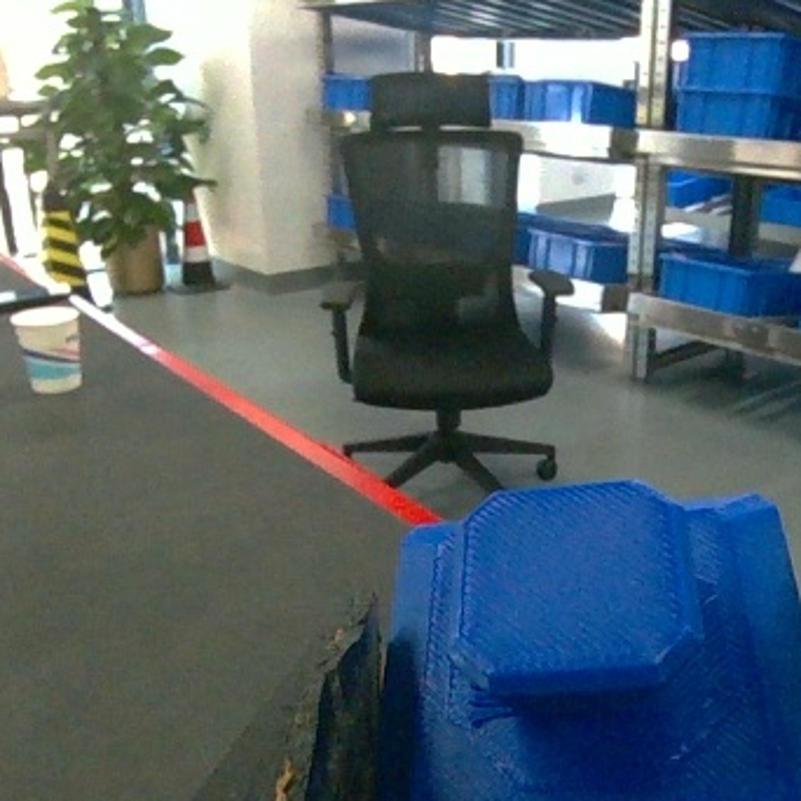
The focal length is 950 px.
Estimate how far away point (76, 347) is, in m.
1.092
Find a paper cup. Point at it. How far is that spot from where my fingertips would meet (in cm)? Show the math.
Where the fingertips would meet: pixel (584, 639), depth ≈ 10.0 cm
Paper cup: pixel (45, 331), depth ≈ 107.1 cm
Forward = object depth − fingertip depth = 107.1 − 10.0 = 97.1 cm
Right of the fingertips ≈ -52.6 cm
Down from the fingertips ≈ -12.9 cm
Total distance = √(forward² + right² + down²) = √(97.1² + (-52.6)² + (-12.9)²) = 111.2 cm
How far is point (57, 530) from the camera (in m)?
0.787
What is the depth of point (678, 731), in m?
0.080
